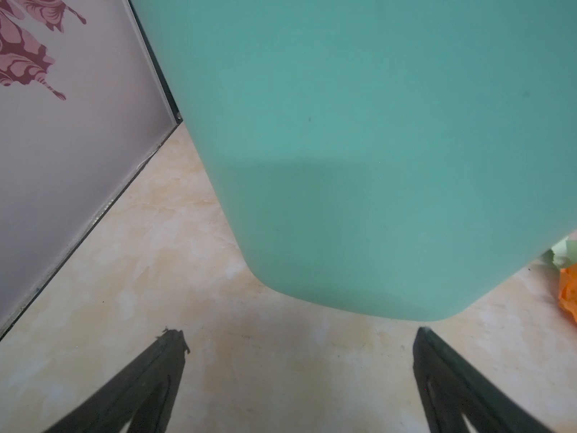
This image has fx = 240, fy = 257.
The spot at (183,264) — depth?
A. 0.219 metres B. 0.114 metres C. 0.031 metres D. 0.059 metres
A

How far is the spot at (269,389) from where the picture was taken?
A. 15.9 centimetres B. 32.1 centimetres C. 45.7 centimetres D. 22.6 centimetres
A

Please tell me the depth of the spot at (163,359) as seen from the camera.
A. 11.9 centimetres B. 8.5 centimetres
B

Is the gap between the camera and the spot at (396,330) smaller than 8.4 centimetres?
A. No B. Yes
A

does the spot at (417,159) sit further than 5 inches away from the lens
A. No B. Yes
A

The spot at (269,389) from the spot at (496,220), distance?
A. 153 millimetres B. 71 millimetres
A

